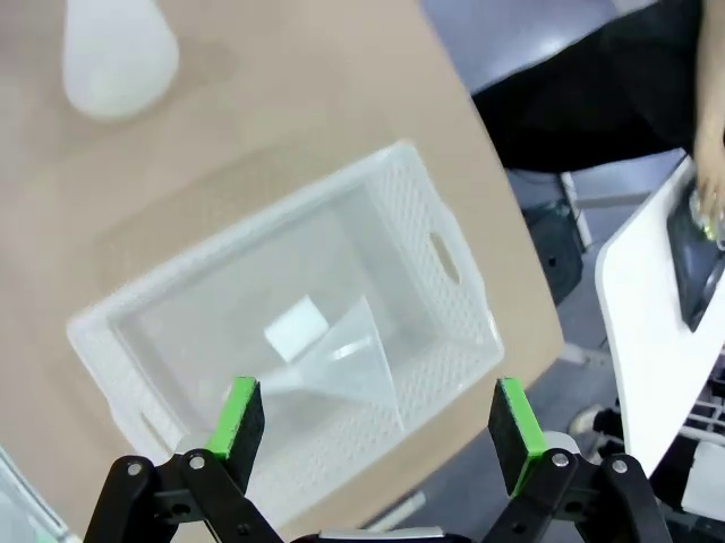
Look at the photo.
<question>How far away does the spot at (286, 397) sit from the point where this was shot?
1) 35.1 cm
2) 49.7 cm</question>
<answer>1</answer>
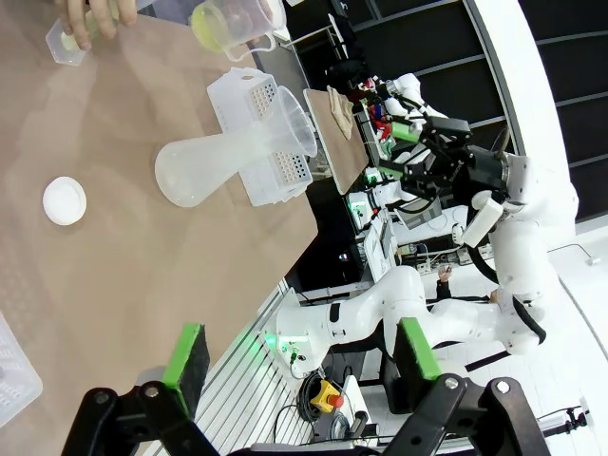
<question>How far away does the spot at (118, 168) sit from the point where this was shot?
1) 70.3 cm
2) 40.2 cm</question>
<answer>2</answer>
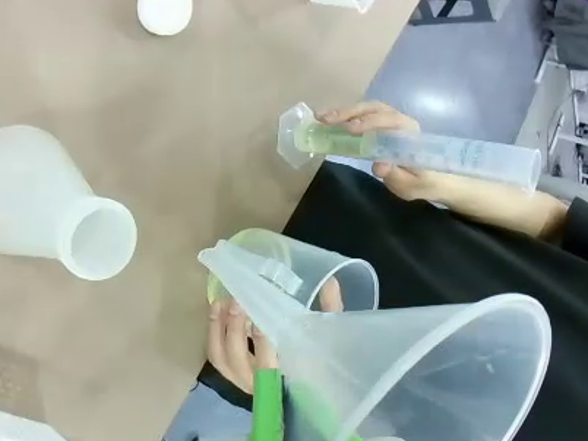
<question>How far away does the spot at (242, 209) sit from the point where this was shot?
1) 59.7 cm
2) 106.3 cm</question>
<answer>1</answer>
